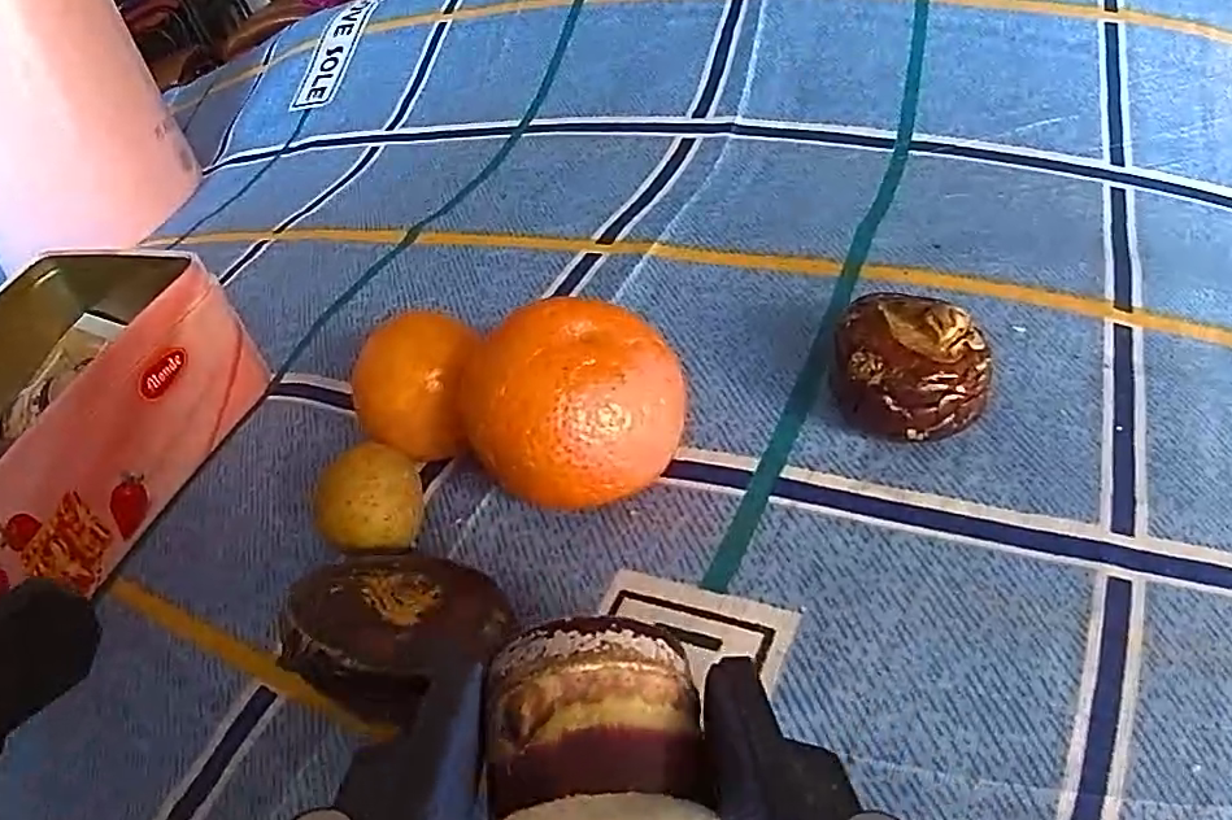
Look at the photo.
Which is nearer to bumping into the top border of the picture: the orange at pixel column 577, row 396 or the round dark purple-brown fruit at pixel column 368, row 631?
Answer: the orange
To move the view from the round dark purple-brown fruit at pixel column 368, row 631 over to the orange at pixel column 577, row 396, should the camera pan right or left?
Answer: right
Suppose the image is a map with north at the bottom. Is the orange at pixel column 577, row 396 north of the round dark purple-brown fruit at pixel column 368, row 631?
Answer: no
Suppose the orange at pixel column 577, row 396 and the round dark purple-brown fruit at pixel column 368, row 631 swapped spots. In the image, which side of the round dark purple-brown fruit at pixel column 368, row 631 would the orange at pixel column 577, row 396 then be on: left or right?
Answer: left
